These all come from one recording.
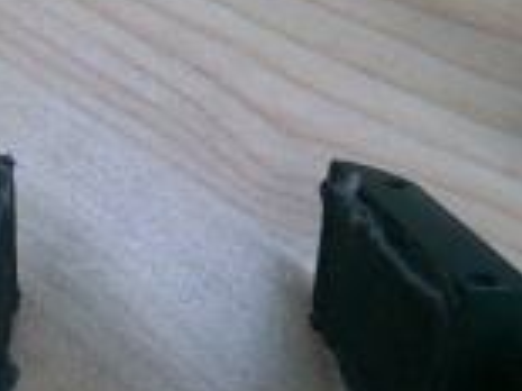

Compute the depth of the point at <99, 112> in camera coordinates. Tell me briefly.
I'd say 12.4 cm.
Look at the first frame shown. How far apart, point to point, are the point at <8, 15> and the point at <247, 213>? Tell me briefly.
Estimated: 5.9 cm.
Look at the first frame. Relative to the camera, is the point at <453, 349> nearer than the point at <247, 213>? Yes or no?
Yes.
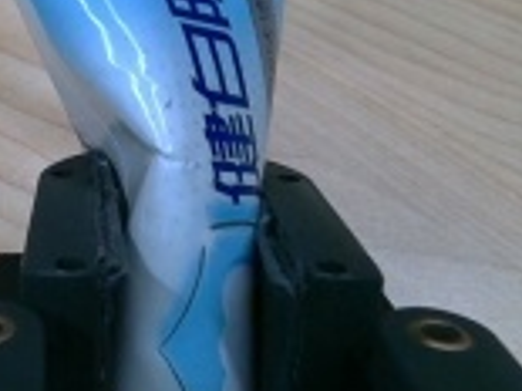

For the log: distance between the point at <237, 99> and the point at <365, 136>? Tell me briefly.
Somewhere around 10.6 cm.
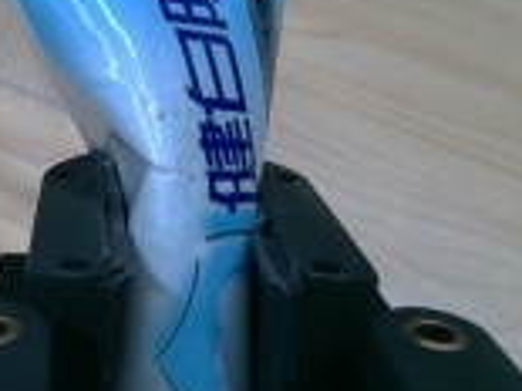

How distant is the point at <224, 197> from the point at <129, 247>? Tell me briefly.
They're about 1.3 cm apart.
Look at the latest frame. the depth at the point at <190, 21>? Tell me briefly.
8.8 cm, roughly.
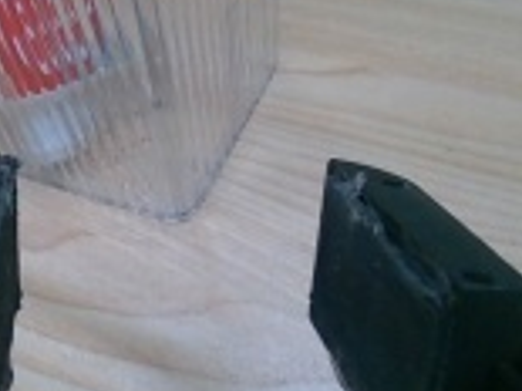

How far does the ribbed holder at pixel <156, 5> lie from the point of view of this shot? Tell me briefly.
It's about 15.5 cm away.
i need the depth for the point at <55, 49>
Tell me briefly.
It's roughly 17.1 cm from the lens.
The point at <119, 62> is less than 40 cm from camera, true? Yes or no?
Yes.
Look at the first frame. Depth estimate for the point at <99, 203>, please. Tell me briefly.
I'd say 11.5 cm.
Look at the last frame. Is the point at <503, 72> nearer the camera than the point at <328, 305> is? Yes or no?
No.
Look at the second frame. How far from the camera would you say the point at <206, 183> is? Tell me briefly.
Maybe 8.6 cm.
